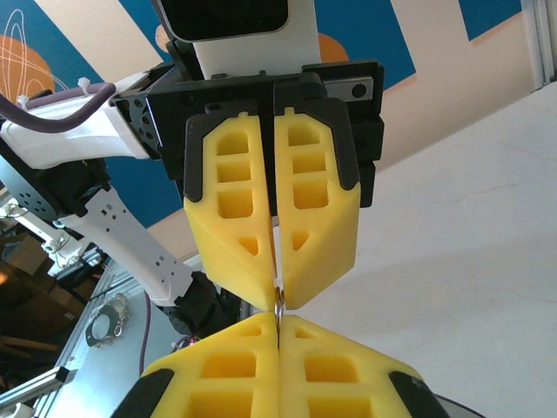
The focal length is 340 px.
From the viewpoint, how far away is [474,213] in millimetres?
520

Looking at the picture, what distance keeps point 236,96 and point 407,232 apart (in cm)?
49.5

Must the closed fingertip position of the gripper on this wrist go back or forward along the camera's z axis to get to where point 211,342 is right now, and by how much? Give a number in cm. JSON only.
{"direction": "back", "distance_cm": 2.0}

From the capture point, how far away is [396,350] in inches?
17.01

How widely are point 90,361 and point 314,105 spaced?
901mm

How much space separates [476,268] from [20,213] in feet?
4.58

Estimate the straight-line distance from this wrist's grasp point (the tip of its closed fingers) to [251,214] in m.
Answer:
0.04

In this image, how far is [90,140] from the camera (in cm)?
29.9

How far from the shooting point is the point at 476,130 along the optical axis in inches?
25.95

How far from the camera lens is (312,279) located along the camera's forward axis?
97 millimetres

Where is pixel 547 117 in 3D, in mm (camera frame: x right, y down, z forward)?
(467, -157, 583)

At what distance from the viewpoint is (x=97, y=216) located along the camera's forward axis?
0.43 meters

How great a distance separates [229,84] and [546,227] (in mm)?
490

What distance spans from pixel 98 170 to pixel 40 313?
2988mm

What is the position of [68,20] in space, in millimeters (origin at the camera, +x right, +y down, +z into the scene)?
(-374, -338, 607)

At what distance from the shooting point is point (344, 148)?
0.11m

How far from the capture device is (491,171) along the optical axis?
0.56 metres

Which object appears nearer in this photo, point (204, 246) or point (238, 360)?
point (238, 360)

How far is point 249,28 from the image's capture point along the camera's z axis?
12.4 cm

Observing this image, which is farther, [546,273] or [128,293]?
[128,293]

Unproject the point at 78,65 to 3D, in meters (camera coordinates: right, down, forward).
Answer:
(-0.379, -0.274, 0.648)

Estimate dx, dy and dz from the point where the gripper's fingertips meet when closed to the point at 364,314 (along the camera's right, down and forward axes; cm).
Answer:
(12.6, 12.0, 40.1)

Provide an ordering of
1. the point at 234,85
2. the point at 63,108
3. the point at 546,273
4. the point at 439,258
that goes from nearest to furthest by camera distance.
1. the point at 234,85
2. the point at 63,108
3. the point at 546,273
4. the point at 439,258

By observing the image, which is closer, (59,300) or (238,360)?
(238,360)

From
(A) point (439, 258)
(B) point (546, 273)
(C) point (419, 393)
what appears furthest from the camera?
(A) point (439, 258)

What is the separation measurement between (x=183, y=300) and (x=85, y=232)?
0.17 m

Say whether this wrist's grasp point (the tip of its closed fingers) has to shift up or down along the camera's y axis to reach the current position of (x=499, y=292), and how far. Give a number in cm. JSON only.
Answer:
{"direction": "down", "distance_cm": 6.8}
